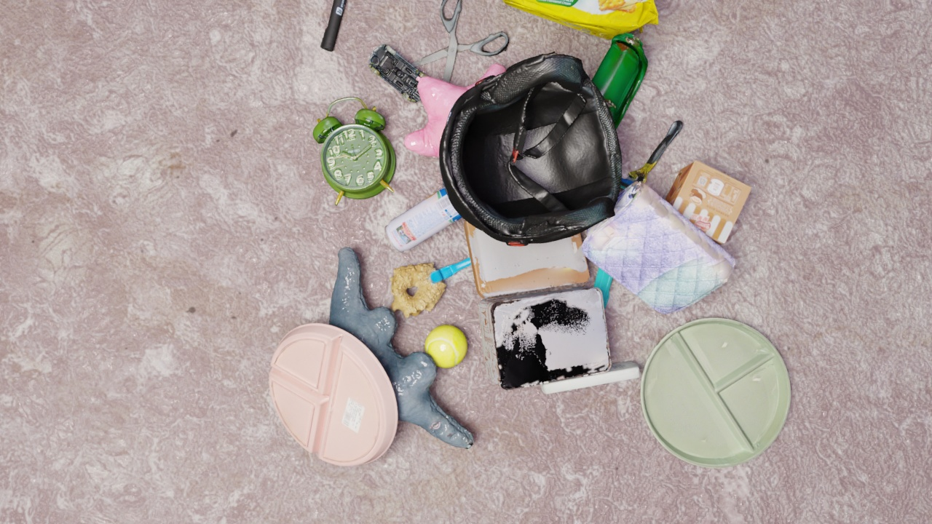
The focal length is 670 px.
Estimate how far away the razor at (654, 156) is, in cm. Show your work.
Edges: (683, 122), (622, 189)
True span parallel to the image plane ≈ 14.0 cm
Apparent span = √((683 − 622)² + (189 − 122)²) = 91 px
Depth = focal length × true span / apparent span = 670 × 14.0 / 91 = 103.1 cm
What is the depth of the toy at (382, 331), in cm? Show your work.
Edges: (338, 257), (472, 444)
True span parallel to the image plane ≈ 34.7 cm
Apparent span = √((472 − 338)² + (444 − 257)²) = 230 px
Depth = focal length × true span / apparent span = 670 × 34.7 / 230 = 101.1 cm
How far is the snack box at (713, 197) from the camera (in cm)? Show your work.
Edges: (673, 182), (738, 216)
True span parallel to the image plane ≈ 11.1 cm
Apparent span = √((738 − 673)² + (216 − 182)²) = 73 px
Depth = focal length × true span / apparent span = 670 × 11.1 / 73 = 101.9 cm
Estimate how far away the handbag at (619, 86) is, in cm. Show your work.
Edges: (631, 33), (616, 127)
True span parallel to the image plane ≈ 14.1 cm
Apparent span = √((631 − 616)² + (127 − 33)²) = 95 px
Depth = focal length × true span / apparent span = 670 × 14.1 / 95 = 99.4 cm
